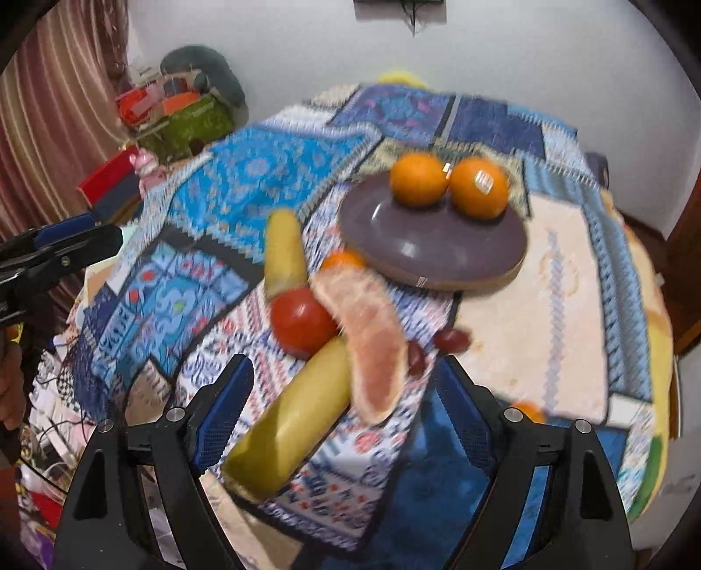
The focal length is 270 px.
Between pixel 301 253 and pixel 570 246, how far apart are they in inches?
11.70

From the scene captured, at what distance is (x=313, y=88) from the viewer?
3.678 ft

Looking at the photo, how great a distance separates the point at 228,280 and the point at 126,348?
0.482 feet

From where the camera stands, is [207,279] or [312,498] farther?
[207,279]

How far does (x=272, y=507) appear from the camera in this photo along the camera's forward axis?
119mm

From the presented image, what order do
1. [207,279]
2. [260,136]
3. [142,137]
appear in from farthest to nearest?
[142,137] > [260,136] > [207,279]

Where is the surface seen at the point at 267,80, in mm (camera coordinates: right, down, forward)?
(-405, -1144, 1104)

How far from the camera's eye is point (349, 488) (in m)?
0.125

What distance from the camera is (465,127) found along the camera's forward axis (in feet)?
1.346

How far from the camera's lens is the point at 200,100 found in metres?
1.047

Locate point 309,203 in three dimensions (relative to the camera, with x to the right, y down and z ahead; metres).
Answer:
(-0.037, -0.098, 0.294)

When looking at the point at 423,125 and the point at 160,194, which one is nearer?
the point at 160,194

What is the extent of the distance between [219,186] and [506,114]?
57.1cm

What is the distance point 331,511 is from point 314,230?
0.795ft

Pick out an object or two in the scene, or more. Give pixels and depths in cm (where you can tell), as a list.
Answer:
- brown plate (438, 259): 22.9 cm
- red tomato (302, 322): 17.2 cm
- yellow-green banana (294, 421): 13.6 cm
- small orange (344, 261)
- patchwork quilt (246, 184): 31.9 cm
- pale pink pomelo wedge (373, 338): 16.0 cm

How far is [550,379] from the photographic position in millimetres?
158

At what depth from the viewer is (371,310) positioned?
16.4cm

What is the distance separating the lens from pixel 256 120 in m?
1.336
